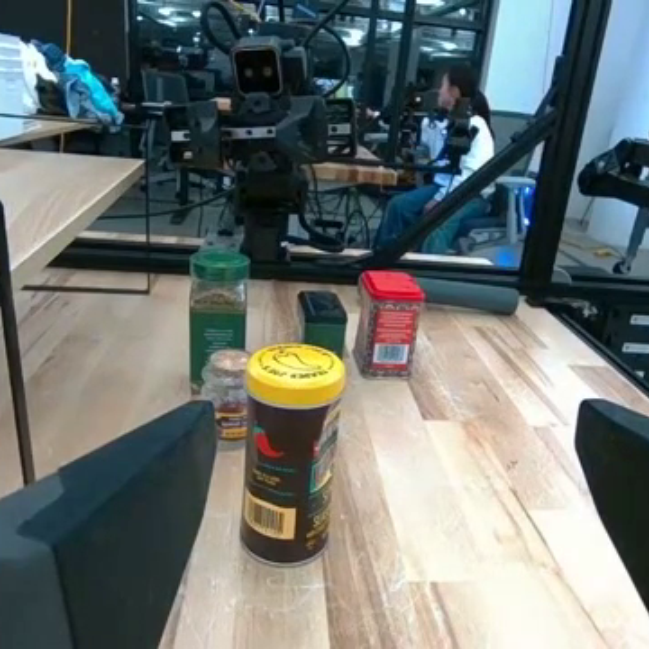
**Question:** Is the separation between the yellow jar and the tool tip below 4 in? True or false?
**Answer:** false

